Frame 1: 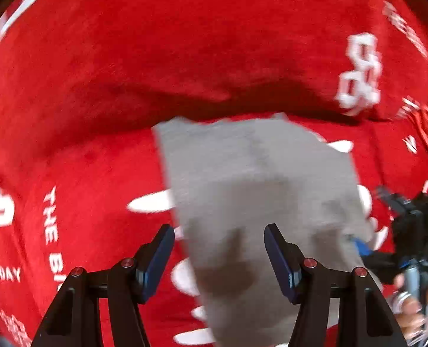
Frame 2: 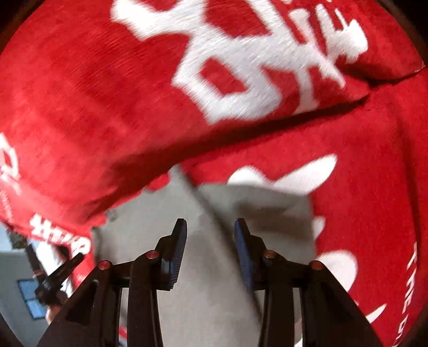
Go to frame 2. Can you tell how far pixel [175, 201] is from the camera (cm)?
approx. 21.6cm
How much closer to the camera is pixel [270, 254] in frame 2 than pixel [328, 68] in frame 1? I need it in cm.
10.9cm
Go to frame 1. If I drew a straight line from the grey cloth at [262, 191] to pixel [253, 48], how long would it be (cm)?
approx. 17.4cm
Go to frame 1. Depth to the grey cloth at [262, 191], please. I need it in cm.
approx. 23.2cm
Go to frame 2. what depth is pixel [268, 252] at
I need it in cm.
approx. 7.9cm
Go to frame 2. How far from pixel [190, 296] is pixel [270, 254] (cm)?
approx. 16.4cm
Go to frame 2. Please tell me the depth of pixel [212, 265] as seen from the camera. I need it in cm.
approx. 17.3cm
